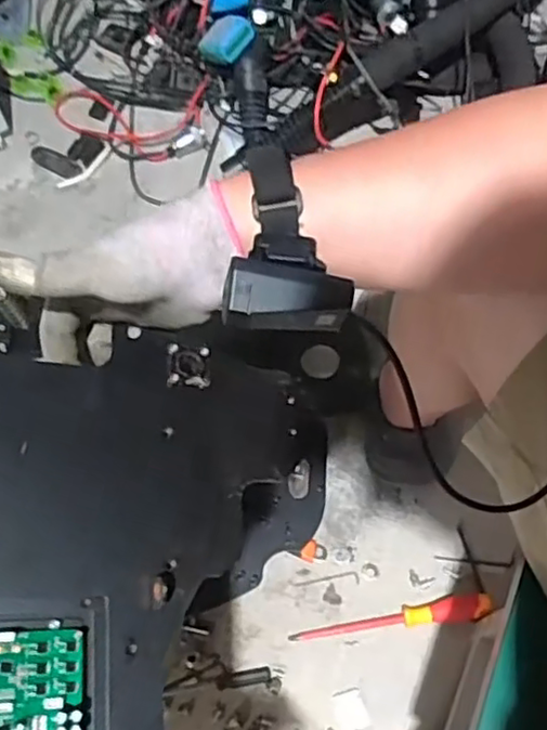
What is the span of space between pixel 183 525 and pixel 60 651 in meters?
0.112

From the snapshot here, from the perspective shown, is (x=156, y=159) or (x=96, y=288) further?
(x=156, y=159)

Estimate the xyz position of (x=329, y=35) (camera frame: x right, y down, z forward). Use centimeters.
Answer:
(8.9, -48.9, 118.7)

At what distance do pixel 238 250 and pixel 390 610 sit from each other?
60.8 centimetres

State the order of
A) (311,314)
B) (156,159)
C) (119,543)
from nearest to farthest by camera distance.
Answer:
(311,314) < (119,543) < (156,159)

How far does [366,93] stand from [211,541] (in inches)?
32.96

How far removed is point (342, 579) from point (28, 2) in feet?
3.702

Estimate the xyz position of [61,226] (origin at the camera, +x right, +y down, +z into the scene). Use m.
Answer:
(-0.325, -0.198, 1.143)

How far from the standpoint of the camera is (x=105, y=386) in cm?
48.3

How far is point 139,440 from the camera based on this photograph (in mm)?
481

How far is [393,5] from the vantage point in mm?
1213

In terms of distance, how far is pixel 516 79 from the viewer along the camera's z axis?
46.21 inches

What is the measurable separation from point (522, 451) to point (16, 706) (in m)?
0.382

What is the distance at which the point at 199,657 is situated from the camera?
0.835 meters

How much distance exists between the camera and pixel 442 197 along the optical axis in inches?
15.88

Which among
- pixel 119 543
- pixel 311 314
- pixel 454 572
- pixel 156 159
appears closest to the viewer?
pixel 311 314

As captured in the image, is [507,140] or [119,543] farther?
[119,543]

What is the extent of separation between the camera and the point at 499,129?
0.406 metres

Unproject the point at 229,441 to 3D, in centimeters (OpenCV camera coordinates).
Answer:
(-3.1, 5.9, 50.1)

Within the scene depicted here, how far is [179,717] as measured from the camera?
0.799 m

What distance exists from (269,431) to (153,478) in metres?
0.094

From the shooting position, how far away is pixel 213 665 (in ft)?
2.725
